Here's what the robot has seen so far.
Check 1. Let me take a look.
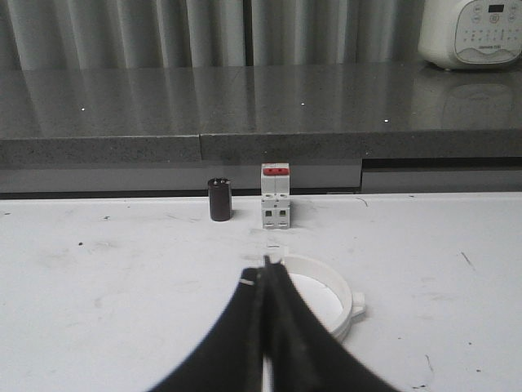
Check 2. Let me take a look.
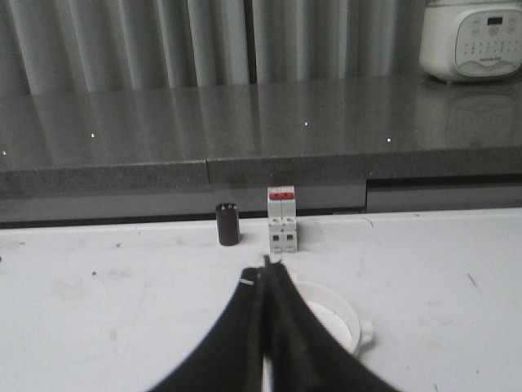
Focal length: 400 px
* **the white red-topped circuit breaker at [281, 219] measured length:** 3.3 inches
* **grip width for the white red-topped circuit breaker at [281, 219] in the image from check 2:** 1.3 inches
